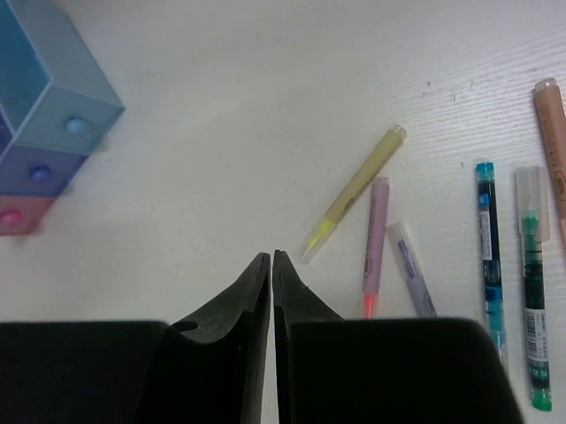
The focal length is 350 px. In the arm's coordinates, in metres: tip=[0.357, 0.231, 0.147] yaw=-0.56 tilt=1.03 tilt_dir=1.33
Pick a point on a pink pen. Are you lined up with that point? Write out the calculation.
Pink pen: at (376, 243)
Where the gripper would land if lowered straight down: (353, 251)
Gap right in the picture ≈ 0.019 m
Gap up in the picture ≈ 0.006 m
Picture right, in the arm's axes = (cos(yaw), sin(yaw)) = (cos(-0.56), sin(-0.56)) = (0.847, -0.531)
Picture up, in the arm's axes = (-sin(yaw), cos(yaw)) = (0.531, 0.847)
Move = gap right * picture right + gap up * picture up = 0.019 * (0.847, -0.531) + 0.006 * (0.531, 0.847) = (0.019, -0.005) m
New position = tip + move = (0.357, 0.231) + (0.019, -0.005) = (0.376, 0.226) m
Length of the move = sqrt(0.019^2 + (-0.005)^2) = 0.01965 m
Lined up (within 0.02 m)? 0.01965 < 0.02, so yes
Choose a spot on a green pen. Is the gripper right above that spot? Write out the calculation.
Green pen: at (532, 319)
Where the gripper would land if lowered straight down: (353, 251)
Gap right in the picture ≈ 0.107 m
Gap up in the picture ≈ -0.038 m
Picture right, in the arm's axes = (cos(yaw), sin(yaw)) = (cos(-0.56), sin(-0.56)) = (0.847, -0.531)
Picture up, in the arm's axes = (-sin(yaw), cos(yaw)) = (0.531, 0.847)
Move = gap right * picture right + gap up * picture up = 0.107 * (0.847, -0.531) + (-0.038) * (0.531, 0.847) = (0.070, -0.089) m
New position = tip + move = (0.357, 0.231) + (0.070, -0.089) = (0.427, 0.142) m
Length of the move = sqrt(0.070^2 + (-0.089)^2) = 0.113 m
Lined up (within 0.02 m)? 0.113 >= 0.02, so no
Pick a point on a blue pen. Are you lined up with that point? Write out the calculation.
Blue pen: at (486, 256)
Where the gripper would land if lowered straight down: (353, 251)
Gap right in the picture ≈ 0.084 m
Gap up in the picture ≈ -0.003 m
Picture right, in the arm's axes = (cos(yaw), sin(yaw)) = (cos(-0.56), sin(-0.56)) = (0.847, -0.531)
Picture up, in the arm's axes = (-sin(yaw), cos(yaw)) = (0.531, 0.847)
Move = gap right * picture right + gap up * picture up = 0.084 * (0.847, -0.531) + (-0.003) * (0.531, 0.847) = (0.070, -0.047) m
New position = tip + move = (0.357, 0.231) + (0.070, -0.047) = (0.427, 0.184) m
Length of the move = sqrt(0.070^2 + (-0.047)^2) = 0.084 m
Lined up (within 0.02 m)? 0.084 >= 0.02, so no
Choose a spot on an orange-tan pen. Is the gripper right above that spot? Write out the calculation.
Orange-tan pen: at (553, 142)
Where the gripper would land if lowered straight down: (353, 251)
Gap right in the picture ≈ 0.121 m
Gap up in the picture ≈ 0.062 m
Picture right, in the arm's axes = (cos(yaw), sin(yaw)) = (cos(-0.56), sin(-0.56)) = (0.847, -0.531)
Picture up, in the arm's axes = (-sin(yaw), cos(yaw)) = (0.531, 0.847)
Move = gap right * picture right + gap up * picture up = 0.121 * (0.847, -0.531) + 0.062 * (0.531, 0.847) = (0.135, -0.012) m
New position = tip + move = (0.357, 0.231) + (0.135, -0.012) = (0.492, 0.219) m
Length of the move = sqrt(0.135^2 + (-0.012)^2) = 0.136 m
Lined up (within 0.02 m)? 0.136 >= 0.02, so no
